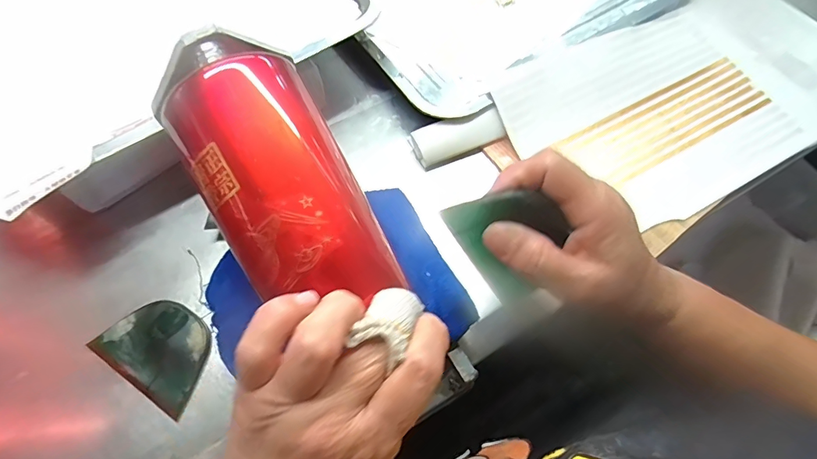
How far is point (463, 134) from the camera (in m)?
0.374
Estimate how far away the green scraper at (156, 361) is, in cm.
31.4
